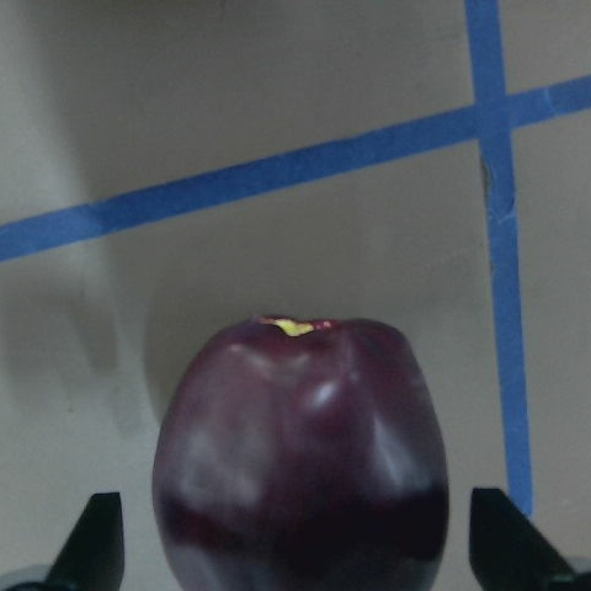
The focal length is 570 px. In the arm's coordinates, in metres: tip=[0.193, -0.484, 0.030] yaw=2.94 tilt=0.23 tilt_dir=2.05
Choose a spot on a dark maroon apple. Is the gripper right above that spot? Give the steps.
Dark maroon apple: at (301, 445)
Where the gripper would land: (292, 502)
Offset right in the picture ≈ -0.001 m
Offset up in the picture ≈ 0.026 m
Picture right, in the arm's axes = (cos(yaw), sin(yaw)) = (cos(2.94), sin(2.94)) = (-0.980, 0.200)
Picture up, in the arm's axes = (-sin(yaw), cos(yaw)) = (-0.200, -0.980)
Move = offset right · picture right + offset up · picture up = -0.001 · (-0.980, 0.200) + 0.026 · (-0.200, -0.980) = (-0.004, -0.026) m
Target = tip + move = (0.193, -0.484) + (-0.004, -0.026) = (0.189, -0.510) m
Length of the move = √((-0.004)² + (-0.026)²) = 0.026 m
Lined up (within 0.02 m)? 0.026 ≥ 0.02, so no
